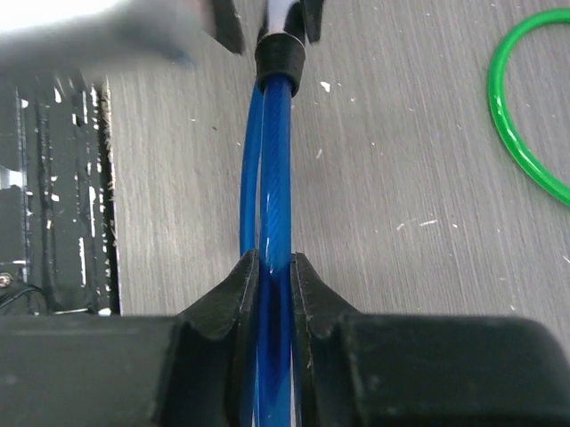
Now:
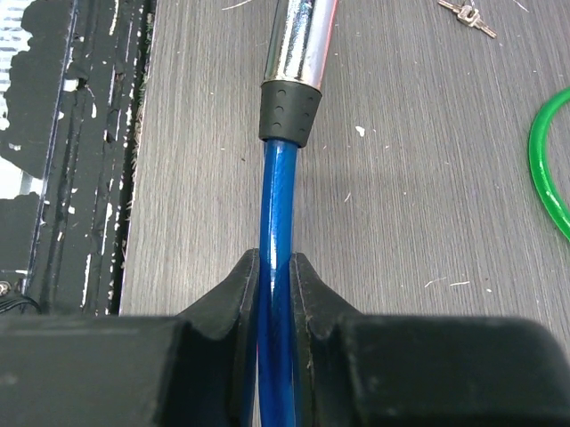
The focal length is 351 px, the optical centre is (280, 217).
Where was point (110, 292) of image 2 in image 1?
[107, 270]
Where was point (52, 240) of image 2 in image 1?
[42, 229]
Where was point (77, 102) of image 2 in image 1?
[38, 88]
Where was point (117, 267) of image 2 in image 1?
[109, 246]
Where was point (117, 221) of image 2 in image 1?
[101, 203]
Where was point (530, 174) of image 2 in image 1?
[489, 112]
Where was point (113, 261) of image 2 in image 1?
[105, 241]
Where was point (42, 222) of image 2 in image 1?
[29, 213]
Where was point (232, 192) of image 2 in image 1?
[209, 162]
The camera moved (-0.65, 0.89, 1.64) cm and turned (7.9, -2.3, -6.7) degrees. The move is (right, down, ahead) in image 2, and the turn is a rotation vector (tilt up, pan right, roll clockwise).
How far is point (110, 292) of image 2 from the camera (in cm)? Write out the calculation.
Match in image 1: (107, 270)
Lens distortion: small
Corrected for the turn = (107, 270) rotated by (-7.9, 2.3, 6.7) degrees = (112, 299)
Parallax in y = 299 - 292 = 7 px, too small to triangulate
Estimated depth: about 26.1 cm
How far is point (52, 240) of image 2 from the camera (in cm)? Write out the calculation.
Match in image 1: (42, 229)
Lens distortion: small
Corrected for the turn = (42, 229) rotated by (-7.9, 2.3, 6.7) degrees = (57, 250)
Parallax in y = 250 - 240 = 10 px
Pixels from centre = 250 - 217 = 33 px
Depth = (focal length * move down - pixels from centre * move ahead) / parallax = (351 * 0.89 - 33 * 1.64) / 10 = (312.39 - 54.12) / 10 = 258.27 / 10 = 25.8 cm
